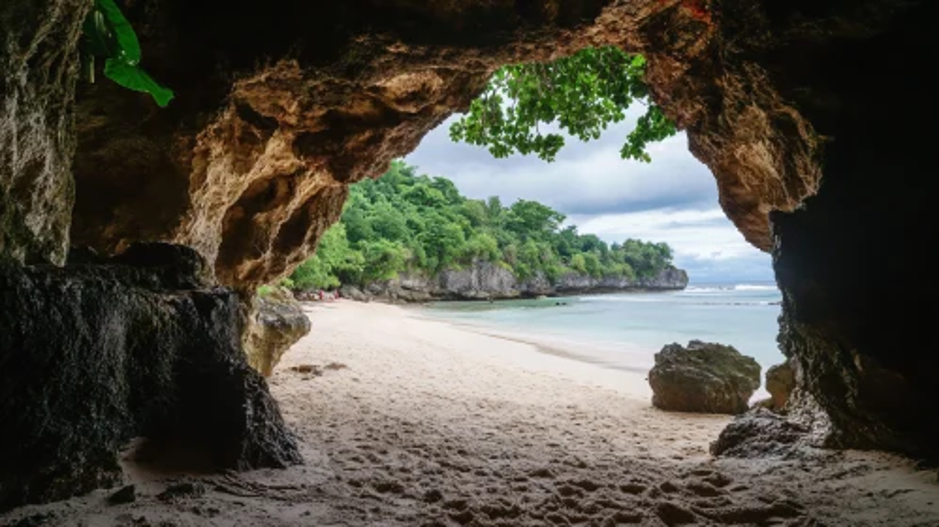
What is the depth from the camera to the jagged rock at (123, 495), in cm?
247.7
